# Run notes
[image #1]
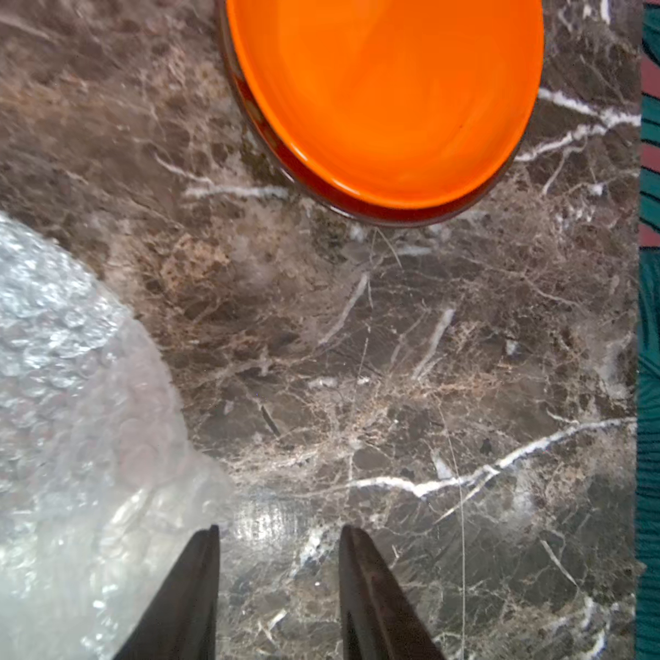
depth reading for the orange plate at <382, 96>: 175 mm.
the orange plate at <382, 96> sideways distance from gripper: 49 mm right.
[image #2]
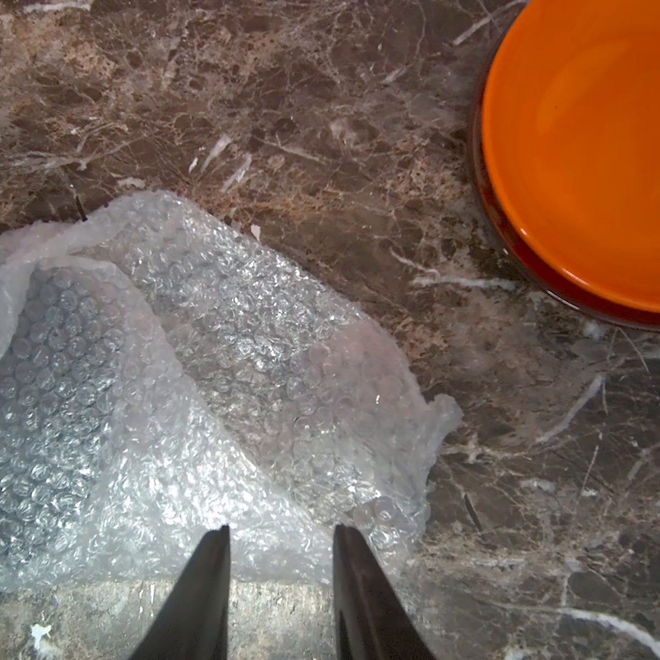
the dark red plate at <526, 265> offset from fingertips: 107 mm right, 43 mm up and 95 mm forward.
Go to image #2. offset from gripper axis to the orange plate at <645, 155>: 164 mm right and 82 mm up.
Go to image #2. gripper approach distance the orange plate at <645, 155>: 121 mm.
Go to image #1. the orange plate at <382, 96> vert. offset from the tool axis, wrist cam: 105 mm up.
